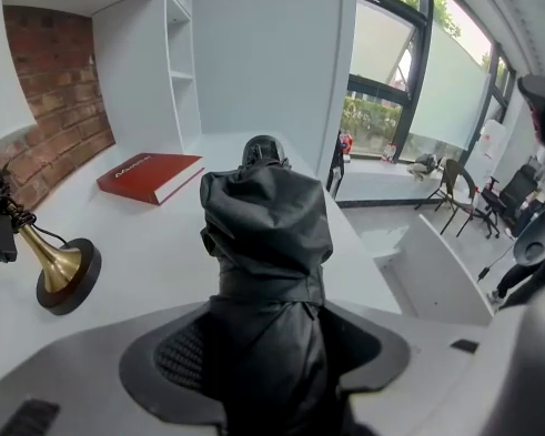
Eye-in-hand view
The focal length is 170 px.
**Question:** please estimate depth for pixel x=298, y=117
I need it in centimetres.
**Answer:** About 96.9 centimeters from the camera.

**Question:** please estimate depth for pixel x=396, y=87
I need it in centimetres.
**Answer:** About 121.6 centimeters from the camera.

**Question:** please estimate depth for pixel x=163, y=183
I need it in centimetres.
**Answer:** About 29.8 centimeters from the camera.

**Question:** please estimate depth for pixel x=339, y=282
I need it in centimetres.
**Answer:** About 19.7 centimeters from the camera.

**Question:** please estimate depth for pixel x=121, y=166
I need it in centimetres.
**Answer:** About 36.1 centimeters from the camera.

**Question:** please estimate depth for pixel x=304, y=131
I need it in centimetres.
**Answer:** About 104.6 centimeters from the camera.

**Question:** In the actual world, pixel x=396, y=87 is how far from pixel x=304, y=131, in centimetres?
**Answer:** Around 129.4 centimeters.

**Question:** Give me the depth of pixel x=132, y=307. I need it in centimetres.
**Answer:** I'd say 15.6 centimeters.

